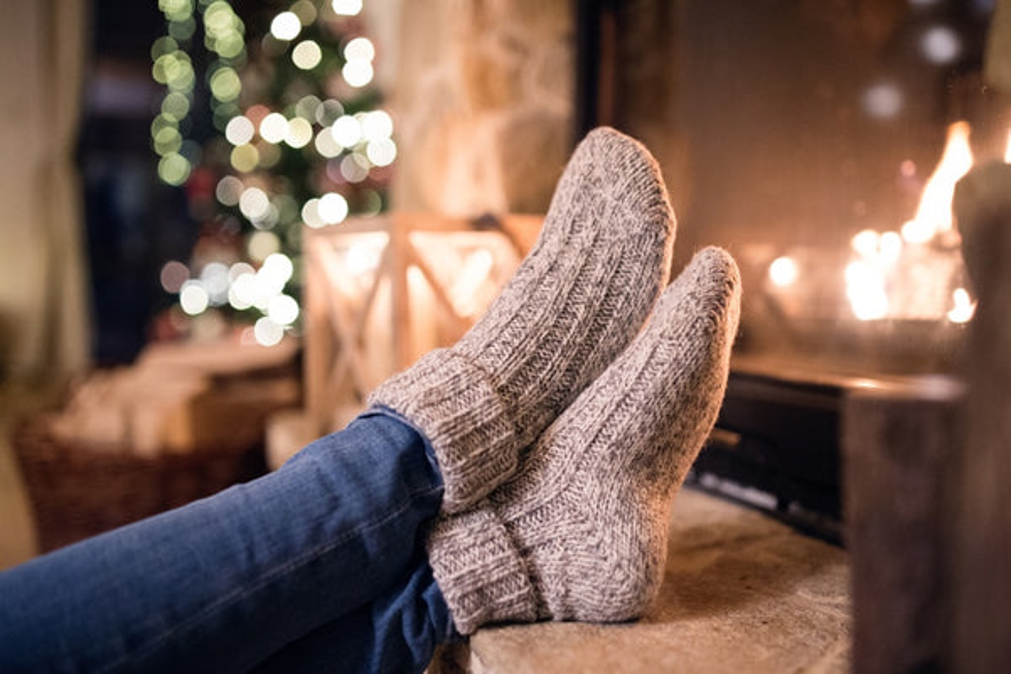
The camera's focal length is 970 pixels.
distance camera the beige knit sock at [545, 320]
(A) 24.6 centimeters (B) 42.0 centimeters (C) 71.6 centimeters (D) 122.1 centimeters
C

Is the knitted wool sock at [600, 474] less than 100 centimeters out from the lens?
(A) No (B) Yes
B

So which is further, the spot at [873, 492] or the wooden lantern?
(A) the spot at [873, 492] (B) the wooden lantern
B

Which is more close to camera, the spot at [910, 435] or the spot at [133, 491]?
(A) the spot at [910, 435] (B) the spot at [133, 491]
A

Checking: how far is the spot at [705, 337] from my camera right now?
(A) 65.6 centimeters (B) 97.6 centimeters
A

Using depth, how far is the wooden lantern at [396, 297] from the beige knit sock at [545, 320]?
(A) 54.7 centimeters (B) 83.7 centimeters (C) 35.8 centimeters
C

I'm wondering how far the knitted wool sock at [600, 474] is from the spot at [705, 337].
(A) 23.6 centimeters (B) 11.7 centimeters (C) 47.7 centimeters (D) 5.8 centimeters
B

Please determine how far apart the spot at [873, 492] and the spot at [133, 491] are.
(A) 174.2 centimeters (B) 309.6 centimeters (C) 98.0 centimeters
C

